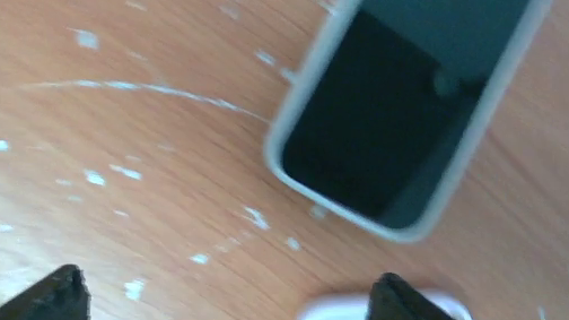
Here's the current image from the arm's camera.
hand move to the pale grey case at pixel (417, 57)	Right by 3.0 inches, then up by 0.7 inches, then forward by 4.2 inches
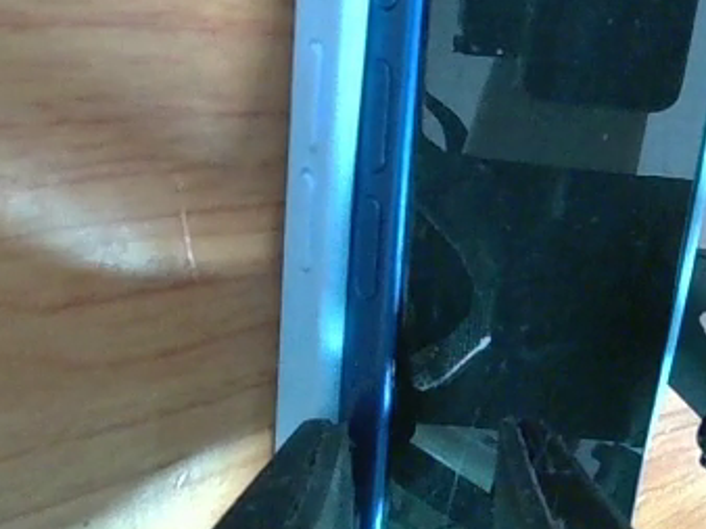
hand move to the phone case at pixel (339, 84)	Left by 0.3 inches, then up by 1.7 inches, then forward by 0.4 inches
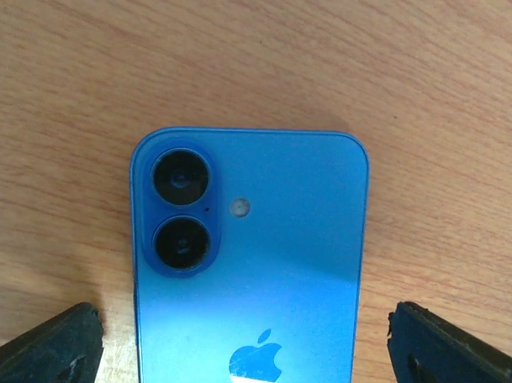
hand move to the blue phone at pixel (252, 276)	Right by 0.1 inches, then up by 0.4 inches, then forward by 0.3 inches
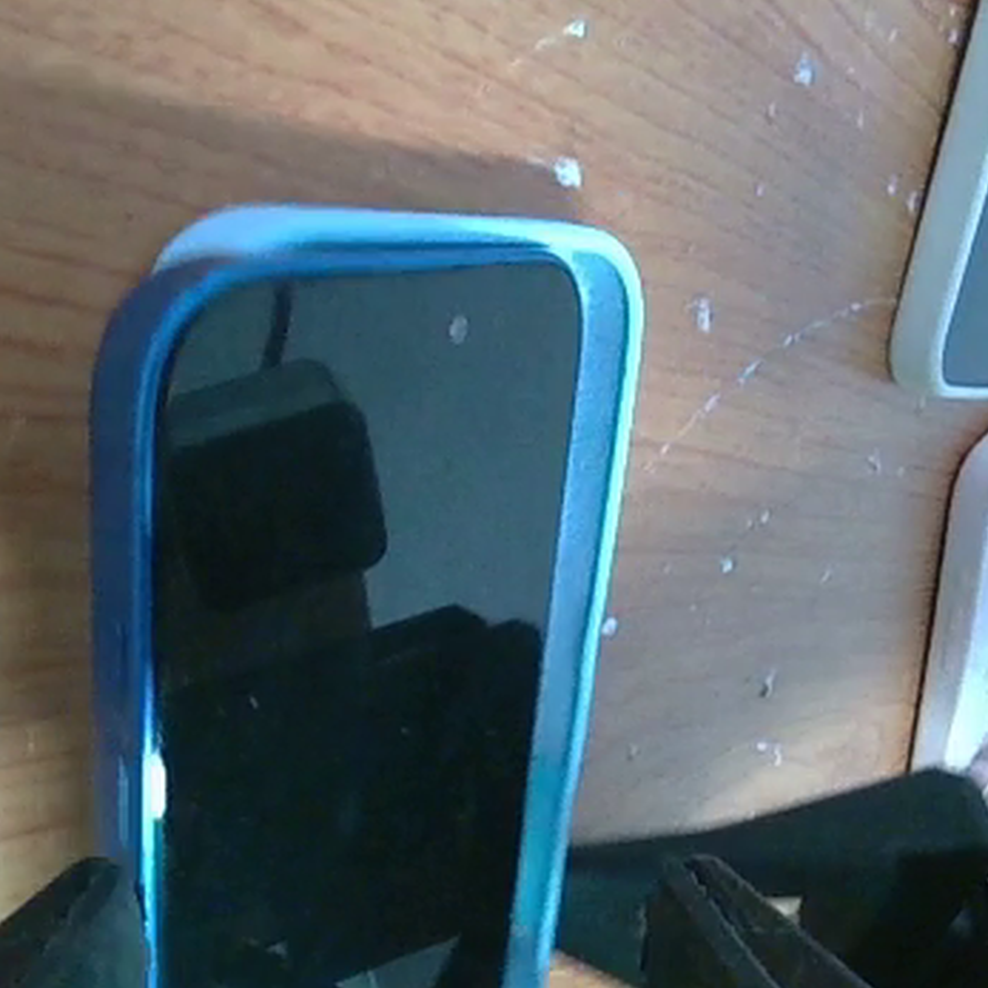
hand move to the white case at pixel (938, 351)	Right by 4.7 inches, then up by 0.1 inches, then forward by 6.6 inches
